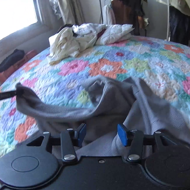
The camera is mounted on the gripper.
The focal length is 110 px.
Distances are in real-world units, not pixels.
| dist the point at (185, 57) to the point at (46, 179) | 78 centimetres |
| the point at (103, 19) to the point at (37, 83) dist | 110 centimetres |
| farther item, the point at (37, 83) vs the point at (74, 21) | the point at (74, 21) |
